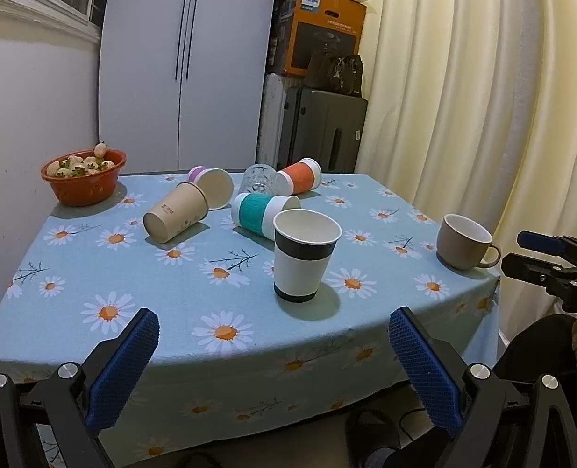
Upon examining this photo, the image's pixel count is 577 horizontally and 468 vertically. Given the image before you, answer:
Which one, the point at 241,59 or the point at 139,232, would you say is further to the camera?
the point at 241,59

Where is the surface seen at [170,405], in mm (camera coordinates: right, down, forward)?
(-127, 189, 258)

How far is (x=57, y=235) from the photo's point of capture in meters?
0.35

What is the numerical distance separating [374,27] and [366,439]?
5.775 feet

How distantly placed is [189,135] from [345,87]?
947mm

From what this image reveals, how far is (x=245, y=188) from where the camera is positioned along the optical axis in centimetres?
48.6

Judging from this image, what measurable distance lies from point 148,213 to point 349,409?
24.17 inches

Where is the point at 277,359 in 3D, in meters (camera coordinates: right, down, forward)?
(-0.011, 0.130, 0.280)

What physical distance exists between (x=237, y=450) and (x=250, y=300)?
418mm

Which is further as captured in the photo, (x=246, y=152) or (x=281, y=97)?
(x=246, y=152)

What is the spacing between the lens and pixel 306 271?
30.5cm

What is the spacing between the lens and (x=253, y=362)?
0.27m

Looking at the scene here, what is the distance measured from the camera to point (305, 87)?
1.33 meters

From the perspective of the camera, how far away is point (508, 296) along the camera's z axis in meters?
0.83

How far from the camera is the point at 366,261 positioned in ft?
1.42

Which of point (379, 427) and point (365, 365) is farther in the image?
point (379, 427)

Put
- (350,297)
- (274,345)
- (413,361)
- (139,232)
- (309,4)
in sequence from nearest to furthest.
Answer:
(413,361) → (274,345) → (350,297) → (139,232) → (309,4)

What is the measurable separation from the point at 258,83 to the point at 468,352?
1704mm

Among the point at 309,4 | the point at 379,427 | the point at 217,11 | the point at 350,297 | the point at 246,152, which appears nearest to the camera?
the point at 350,297

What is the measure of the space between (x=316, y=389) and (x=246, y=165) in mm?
1671

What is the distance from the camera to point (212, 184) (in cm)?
48.4

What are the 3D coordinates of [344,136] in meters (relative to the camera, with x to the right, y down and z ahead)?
(0.291, -0.499, 1.406)

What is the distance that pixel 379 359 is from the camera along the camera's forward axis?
378 millimetres
